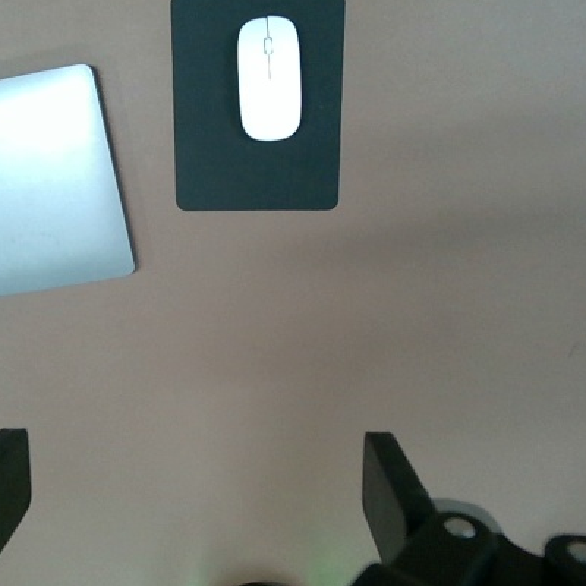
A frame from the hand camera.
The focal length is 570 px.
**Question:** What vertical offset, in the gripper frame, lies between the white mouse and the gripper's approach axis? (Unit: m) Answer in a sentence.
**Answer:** Go 0.219 m up.

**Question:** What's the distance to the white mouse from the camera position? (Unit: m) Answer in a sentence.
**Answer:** The camera is 0.522 m from the white mouse.

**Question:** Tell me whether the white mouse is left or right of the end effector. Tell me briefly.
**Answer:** Right, no doubt.

